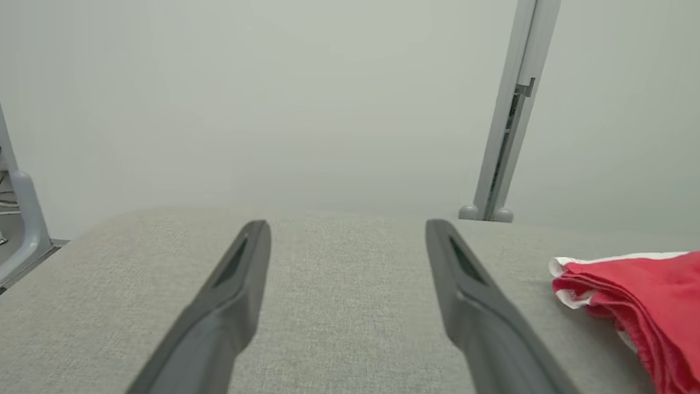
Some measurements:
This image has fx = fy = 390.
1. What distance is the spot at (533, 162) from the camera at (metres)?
0.773 m
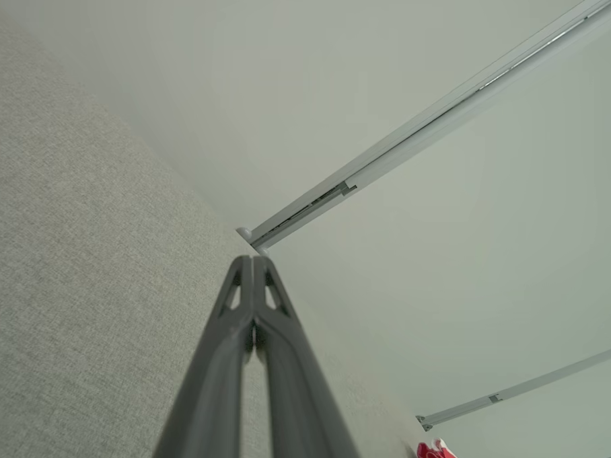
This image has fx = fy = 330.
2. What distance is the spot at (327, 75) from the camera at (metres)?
0.653 m
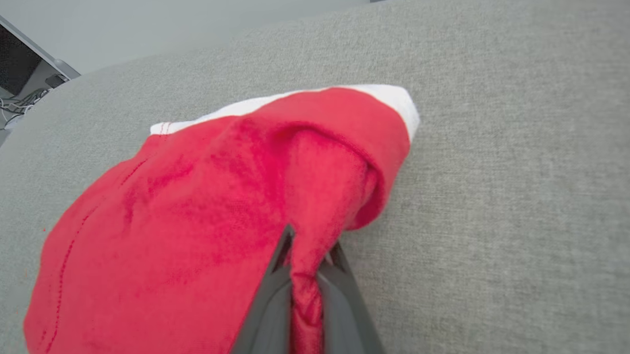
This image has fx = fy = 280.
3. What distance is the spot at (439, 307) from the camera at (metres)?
0.113 m
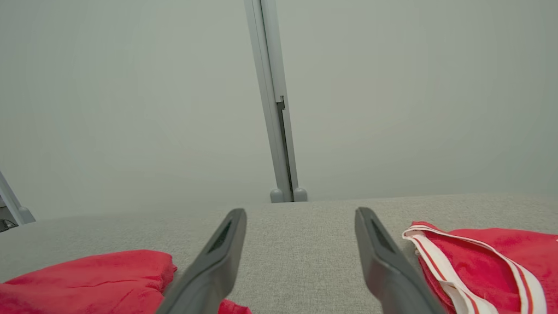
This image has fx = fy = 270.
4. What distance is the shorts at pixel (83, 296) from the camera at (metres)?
0.219 m
